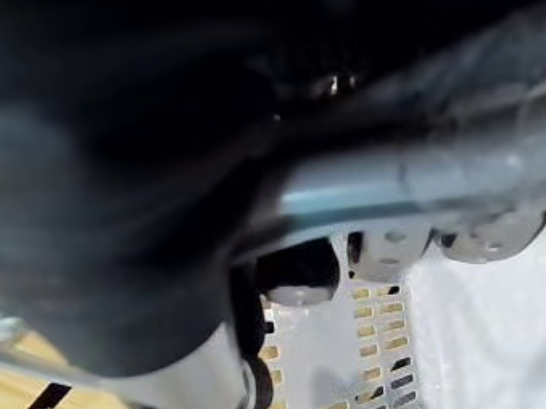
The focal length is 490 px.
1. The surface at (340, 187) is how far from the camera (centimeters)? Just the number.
7
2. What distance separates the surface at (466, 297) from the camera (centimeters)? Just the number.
32
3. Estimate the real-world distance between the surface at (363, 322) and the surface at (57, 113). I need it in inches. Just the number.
11
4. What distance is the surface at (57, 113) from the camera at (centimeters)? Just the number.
5
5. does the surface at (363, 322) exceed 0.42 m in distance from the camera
no
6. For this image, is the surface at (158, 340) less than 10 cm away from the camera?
yes
